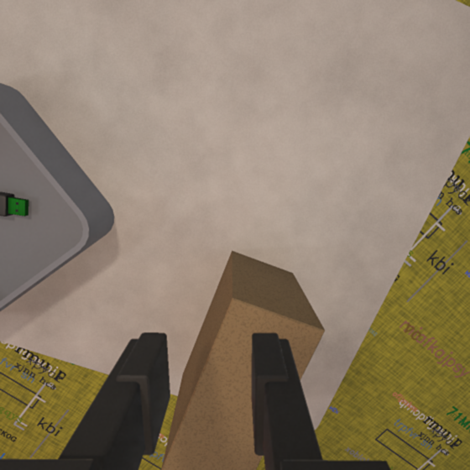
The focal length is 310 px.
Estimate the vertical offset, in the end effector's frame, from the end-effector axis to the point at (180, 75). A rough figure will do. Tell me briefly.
Move 5 inches up.
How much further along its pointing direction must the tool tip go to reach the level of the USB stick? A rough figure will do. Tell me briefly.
5 inches in the pointing direction.
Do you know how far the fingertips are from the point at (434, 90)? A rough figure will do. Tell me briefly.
Something like 9 inches.
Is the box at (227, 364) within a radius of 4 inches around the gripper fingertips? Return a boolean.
True
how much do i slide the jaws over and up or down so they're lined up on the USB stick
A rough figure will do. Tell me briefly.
Roughly 6 inches to the left and 2 inches up.
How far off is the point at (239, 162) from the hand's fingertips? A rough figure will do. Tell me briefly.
I estimate 6 inches.
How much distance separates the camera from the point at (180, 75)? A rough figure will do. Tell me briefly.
9 inches, roughly.
